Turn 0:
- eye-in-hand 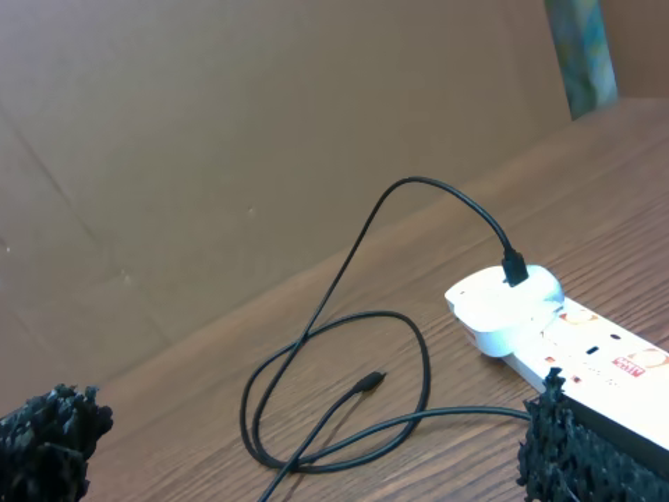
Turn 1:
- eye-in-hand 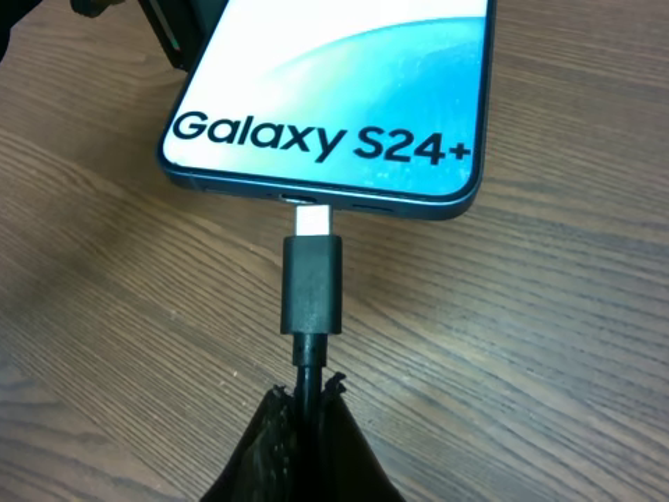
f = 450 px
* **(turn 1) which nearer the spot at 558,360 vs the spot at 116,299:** the spot at 558,360
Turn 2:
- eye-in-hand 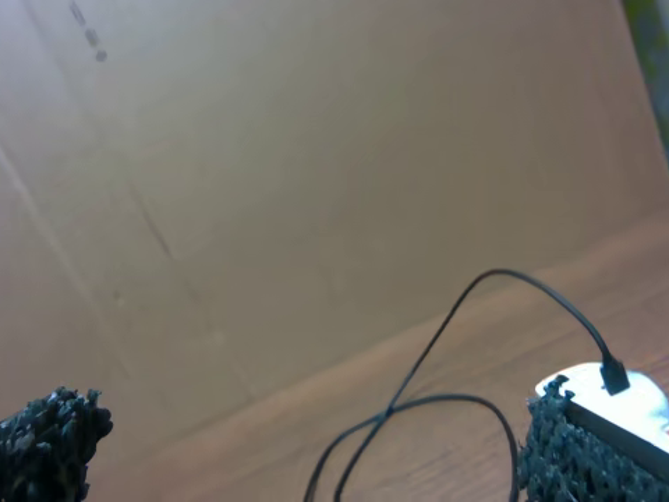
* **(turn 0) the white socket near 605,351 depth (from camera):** 278 mm
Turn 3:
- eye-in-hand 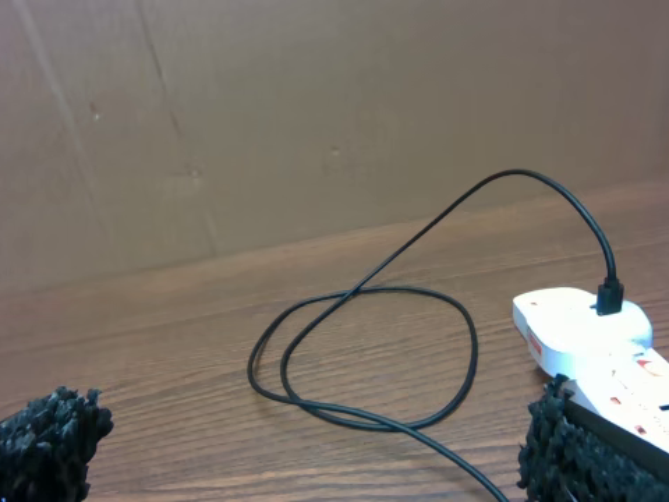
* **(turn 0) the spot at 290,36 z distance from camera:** 550 mm
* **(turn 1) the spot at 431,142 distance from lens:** 100 mm
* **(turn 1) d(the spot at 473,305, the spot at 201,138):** 224 mm
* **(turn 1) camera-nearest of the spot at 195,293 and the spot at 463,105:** the spot at 463,105
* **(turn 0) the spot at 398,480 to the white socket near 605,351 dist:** 151 mm
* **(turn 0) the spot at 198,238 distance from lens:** 601 mm
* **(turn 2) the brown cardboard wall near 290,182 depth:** 607 mm
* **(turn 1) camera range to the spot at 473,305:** 287 mm
